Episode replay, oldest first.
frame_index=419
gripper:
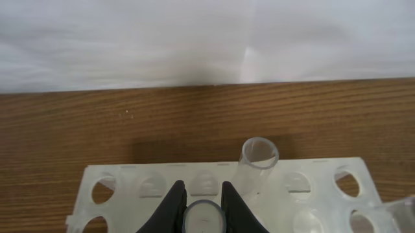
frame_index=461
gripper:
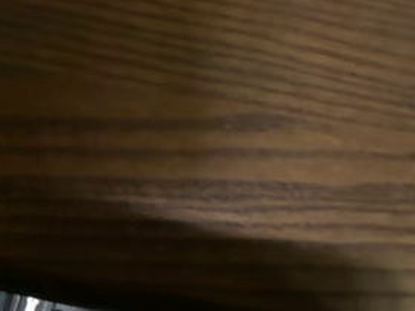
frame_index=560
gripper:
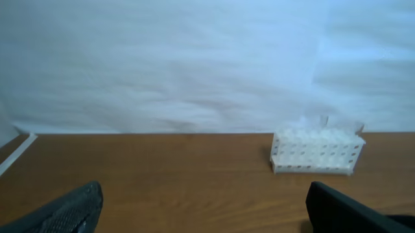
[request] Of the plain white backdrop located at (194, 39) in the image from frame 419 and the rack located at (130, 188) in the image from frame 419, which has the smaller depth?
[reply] The rack.
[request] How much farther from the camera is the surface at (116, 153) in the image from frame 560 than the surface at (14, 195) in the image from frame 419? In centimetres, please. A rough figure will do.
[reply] 34 cm.
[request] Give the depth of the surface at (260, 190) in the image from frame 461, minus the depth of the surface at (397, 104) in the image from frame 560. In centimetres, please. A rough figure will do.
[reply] -42 cm.
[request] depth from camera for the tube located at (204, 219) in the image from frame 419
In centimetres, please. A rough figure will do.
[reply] About 8 cm.
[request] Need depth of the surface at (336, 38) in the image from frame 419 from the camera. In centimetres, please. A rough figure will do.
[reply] About 23 cm.
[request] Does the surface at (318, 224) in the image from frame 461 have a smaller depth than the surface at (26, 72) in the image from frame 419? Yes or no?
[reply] Yes.
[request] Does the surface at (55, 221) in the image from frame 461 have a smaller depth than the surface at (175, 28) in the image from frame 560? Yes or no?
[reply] Yes.
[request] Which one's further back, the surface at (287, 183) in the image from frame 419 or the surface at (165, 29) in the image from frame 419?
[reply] The surface at (165, 29) in the image from frame 419.
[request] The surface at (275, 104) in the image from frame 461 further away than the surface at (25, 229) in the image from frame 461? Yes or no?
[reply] Yes.
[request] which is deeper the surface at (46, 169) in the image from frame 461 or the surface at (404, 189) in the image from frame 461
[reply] The surface at (404, 189) in the image from frame 461.
